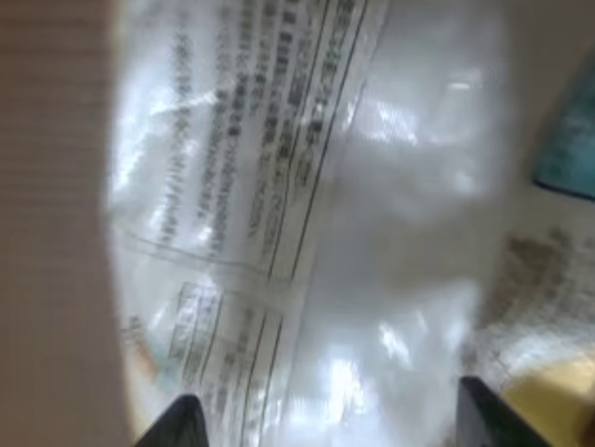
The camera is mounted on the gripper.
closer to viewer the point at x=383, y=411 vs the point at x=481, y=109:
the point at x=481, y=109
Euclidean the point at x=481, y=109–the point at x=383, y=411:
79 mm
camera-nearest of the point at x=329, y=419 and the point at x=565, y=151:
the point at x=565, y=151
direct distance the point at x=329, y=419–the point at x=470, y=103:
85 mm
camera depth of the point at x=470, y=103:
121 mm
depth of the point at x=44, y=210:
143 mm
